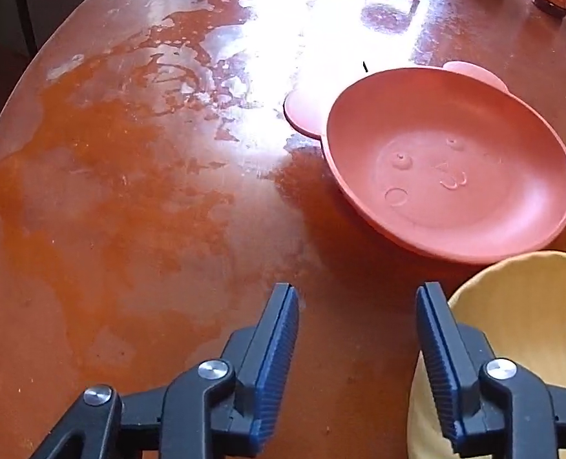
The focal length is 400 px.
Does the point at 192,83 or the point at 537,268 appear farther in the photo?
the point at 192,83

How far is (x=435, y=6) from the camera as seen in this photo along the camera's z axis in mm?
347

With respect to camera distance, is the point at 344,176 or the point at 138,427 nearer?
the point at 138,427

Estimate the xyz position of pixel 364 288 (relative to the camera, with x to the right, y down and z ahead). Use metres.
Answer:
(0.034, 0.026, 0.168)

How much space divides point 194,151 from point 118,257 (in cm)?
7.0

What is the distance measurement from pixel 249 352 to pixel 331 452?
0.227 feet

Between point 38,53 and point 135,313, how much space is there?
22.6cm

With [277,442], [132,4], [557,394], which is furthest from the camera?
[132,4]

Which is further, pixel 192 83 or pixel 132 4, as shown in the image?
pixel 132 4

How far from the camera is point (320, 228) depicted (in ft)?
0.600

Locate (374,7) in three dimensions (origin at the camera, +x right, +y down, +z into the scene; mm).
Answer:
(79, -209, 323)

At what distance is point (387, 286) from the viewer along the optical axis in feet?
0.555

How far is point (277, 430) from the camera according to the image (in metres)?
0.133

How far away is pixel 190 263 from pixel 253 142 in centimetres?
7.7

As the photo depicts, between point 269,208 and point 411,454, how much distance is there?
123 mm

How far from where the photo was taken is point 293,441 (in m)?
0.132

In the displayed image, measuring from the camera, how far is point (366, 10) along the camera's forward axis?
31.8 cm

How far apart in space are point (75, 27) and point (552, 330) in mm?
382

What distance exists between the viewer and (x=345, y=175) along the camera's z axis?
18.6 cm

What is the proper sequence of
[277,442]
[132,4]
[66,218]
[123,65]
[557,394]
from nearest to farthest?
1. [557,394]
2. [277,442]
3. [66,218]
4. [123,65]
5. [132,4]

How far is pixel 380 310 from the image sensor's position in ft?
0.534

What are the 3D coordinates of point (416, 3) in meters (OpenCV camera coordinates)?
(0.131, -0.235, 0.345)

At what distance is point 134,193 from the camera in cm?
18.4
